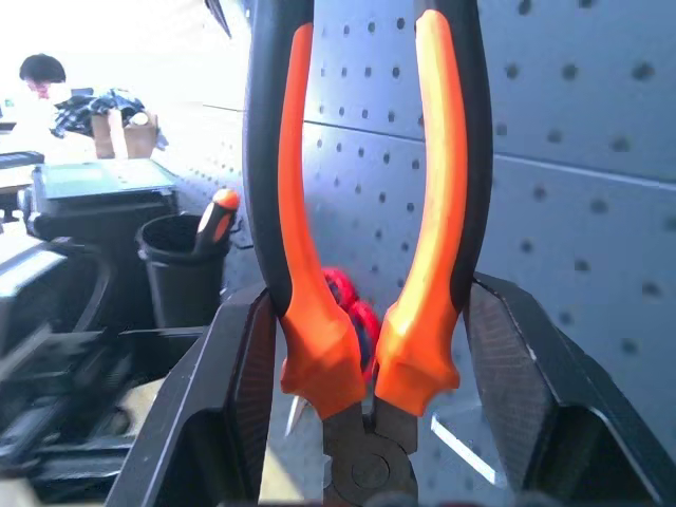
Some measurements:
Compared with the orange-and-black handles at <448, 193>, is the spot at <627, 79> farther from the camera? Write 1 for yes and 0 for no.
1
